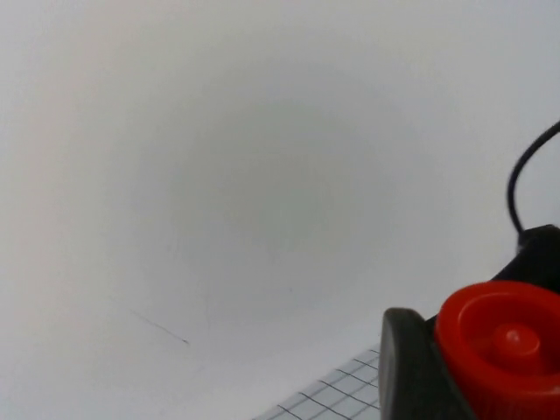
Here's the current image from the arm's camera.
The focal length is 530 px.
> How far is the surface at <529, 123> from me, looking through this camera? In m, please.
1.217m
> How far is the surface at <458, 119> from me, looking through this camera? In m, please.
1.017m
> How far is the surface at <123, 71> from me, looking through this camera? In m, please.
0.573m
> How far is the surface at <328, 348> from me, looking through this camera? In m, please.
0.870m
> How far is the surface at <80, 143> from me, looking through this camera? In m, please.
0.554m
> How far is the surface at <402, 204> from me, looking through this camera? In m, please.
0.946m
